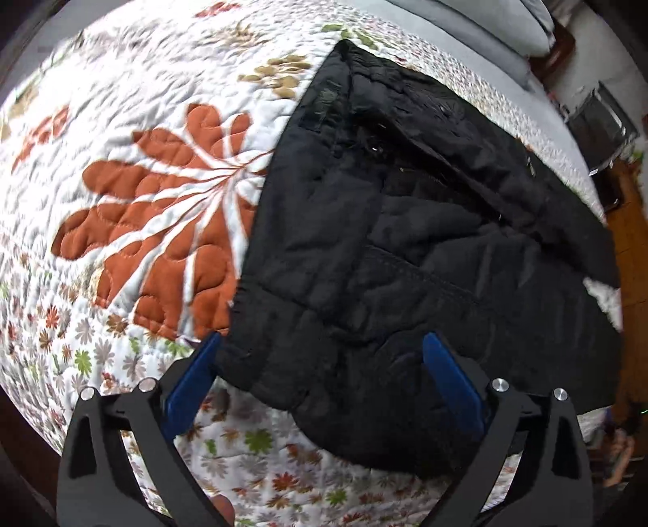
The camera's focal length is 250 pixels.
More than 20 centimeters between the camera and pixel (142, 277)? no
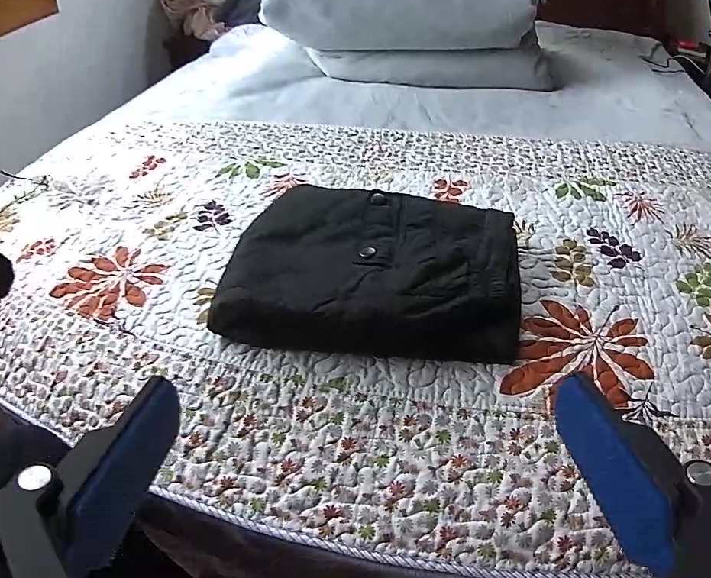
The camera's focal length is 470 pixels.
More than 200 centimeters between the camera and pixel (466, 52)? no
